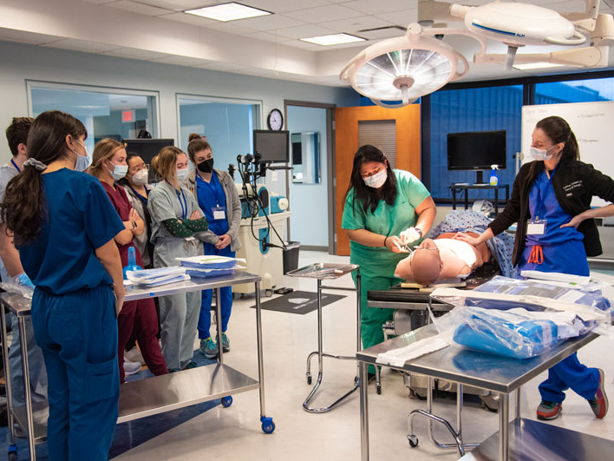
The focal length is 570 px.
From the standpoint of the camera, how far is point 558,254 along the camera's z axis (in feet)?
9.13

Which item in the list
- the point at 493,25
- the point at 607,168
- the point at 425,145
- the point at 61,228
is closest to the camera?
the point at 493,25

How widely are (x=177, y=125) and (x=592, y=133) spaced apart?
484cm

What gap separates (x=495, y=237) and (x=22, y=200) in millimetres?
2509

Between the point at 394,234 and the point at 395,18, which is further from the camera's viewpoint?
the point at 395,18

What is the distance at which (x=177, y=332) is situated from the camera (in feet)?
11.4

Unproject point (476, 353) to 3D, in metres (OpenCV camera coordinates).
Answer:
(0.48, 0.35, 1.62)

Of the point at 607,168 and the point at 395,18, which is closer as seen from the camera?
the point at 395,18

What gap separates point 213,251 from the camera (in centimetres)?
395

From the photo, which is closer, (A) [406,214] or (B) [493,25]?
(B) [493,25]

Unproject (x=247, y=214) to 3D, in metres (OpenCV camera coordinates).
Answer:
(-0.58, -0.15, 5.63)

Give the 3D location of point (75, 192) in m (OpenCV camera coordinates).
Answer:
(-0.79, -0.13, 1.93)

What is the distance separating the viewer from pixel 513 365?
1.52 metres

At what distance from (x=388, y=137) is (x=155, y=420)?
5.90 m

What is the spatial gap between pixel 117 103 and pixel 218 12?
1365 millimetres

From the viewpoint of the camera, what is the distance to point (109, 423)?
2126 millimetres

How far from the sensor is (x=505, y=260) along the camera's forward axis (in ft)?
10.8

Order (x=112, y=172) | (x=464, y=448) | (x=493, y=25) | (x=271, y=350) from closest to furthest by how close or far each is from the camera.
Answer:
1. (x=493, y=25)
2. (x=464, y=448)
3. (x=112, y=172)
4. (x=271, y=350)

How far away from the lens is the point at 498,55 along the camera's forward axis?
187cm

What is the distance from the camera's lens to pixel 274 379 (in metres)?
3.59

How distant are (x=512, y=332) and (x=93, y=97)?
4899mm

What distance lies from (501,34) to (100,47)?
4293 mm

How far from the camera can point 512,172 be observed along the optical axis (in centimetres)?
817
